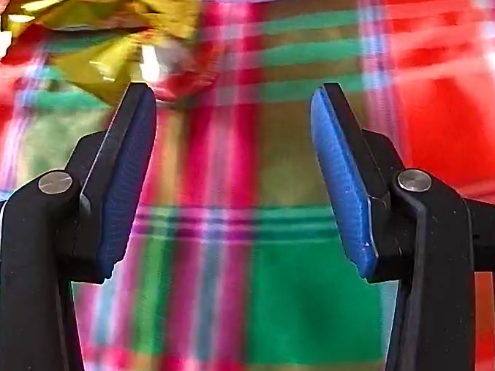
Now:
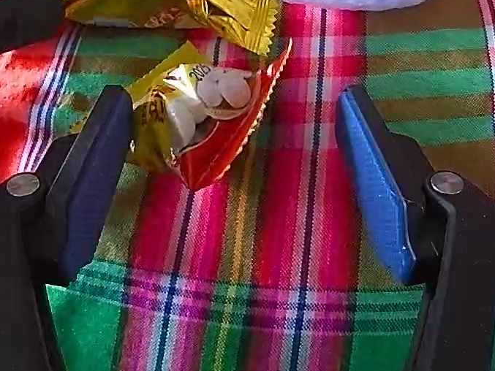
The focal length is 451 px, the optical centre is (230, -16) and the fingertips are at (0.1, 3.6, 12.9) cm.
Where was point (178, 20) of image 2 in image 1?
[126, 20]
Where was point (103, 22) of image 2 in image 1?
[70, 27]
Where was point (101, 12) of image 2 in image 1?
[68, 20]
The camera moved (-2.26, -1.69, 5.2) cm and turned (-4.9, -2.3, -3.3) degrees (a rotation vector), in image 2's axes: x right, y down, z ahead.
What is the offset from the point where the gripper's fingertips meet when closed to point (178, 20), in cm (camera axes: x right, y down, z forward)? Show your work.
Same point in image 1: (126, 20)
Lens distortion: small
With the camera's turn undone = (126, 20) rotated by (4.9, 2.3, 3.3) degrees = (144, -24)
Shift in y = -24 - 20 = -44 px
Pixels from centre = -24 - (-16) = -8 px
Depth = (focal length * move down - pixels from centre * move ahead) / shift = (451 * (-1.69) - (-8) * 5.2) / (-44) = (-762.19 - (-41.6)) / (-44) = -720.59 / (-44) = 16.4 cm
Right of the camera = (x - centre x) * depth / focal length = (178 - 230) * 16.4 / 451 = -1.9 cm
Down from the camera = (y - centre y) * depth / focal length = (20 - (-16)) * 16.4 / 451 = 1.3 cm
From the fingertips = (right, down, depth) - fingertips = (-1.9, 1.3, 16.4) - (0.1, 3.6, 12.9) = (-2.0, -2.3, 3.5) cm
Between the fingers? no
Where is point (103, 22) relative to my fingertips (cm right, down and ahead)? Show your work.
Same point in image 1: (70, 27)
Lens distortion: small
With the camera's turn undone = (70, 27) rotated by (4.9, 2.3, 3.3) degrees = (90, -21)
Shift in y = -21 - 22 = -43 px
Pixels from centre = -21 - (-16) = -5 px
Depth = (focal length * move down - pixels from centre * move ahead) / shift = (451 * (-1.69) - (-5) * 5.2) / (-43) = (-762.19 - (-26)) / (-43) = -736.19 / (-43) = 17.1 cm
Right of the camera ≈ -5.0 cm
Down from the camera ≈ 1.5 cm
From the fingertips = (right, down, depth) - fingertips = (-5.0, 1.5, 17.1) - (0.1, 3.6, 12.9) = (-5.1, -2.1, 4.2) cm
Between the fingers? no
